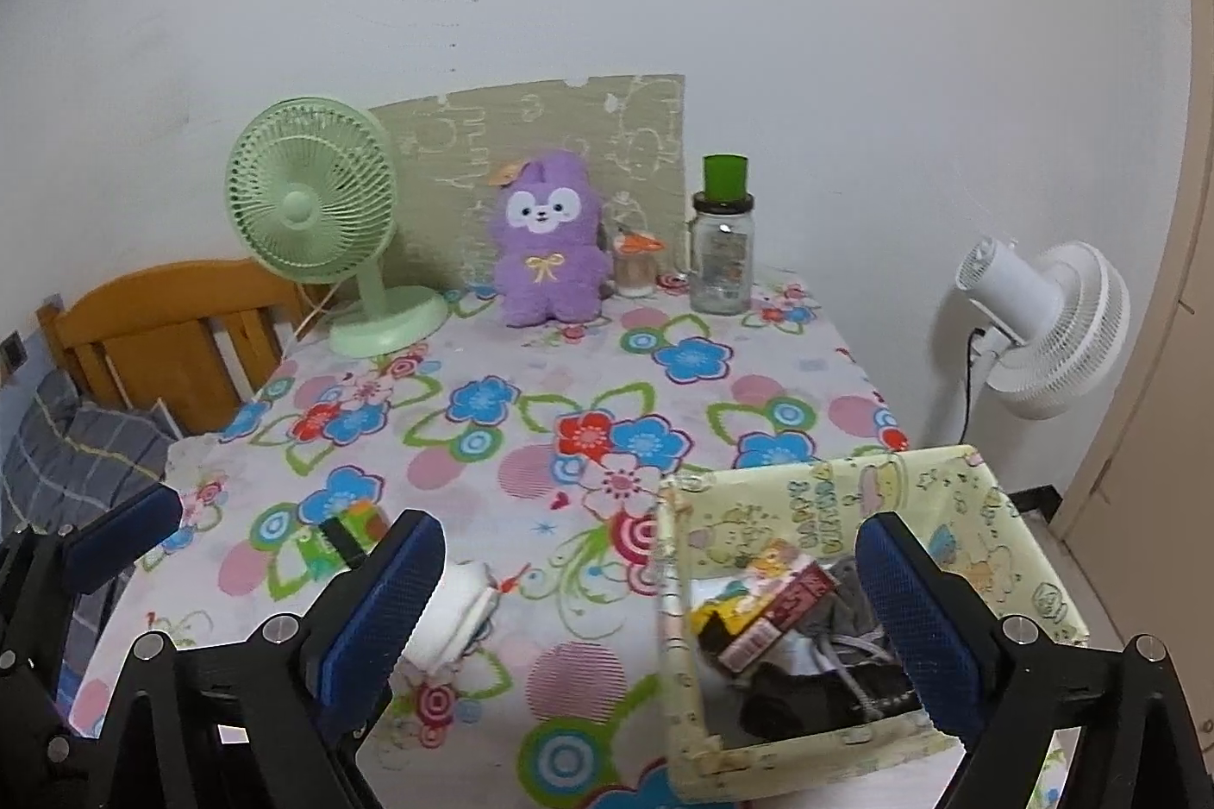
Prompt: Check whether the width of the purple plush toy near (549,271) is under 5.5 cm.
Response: Nope.

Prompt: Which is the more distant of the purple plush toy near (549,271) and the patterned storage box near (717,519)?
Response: The purple plush toy.

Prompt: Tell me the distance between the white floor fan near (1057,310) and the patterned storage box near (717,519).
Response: 64.8 cm.

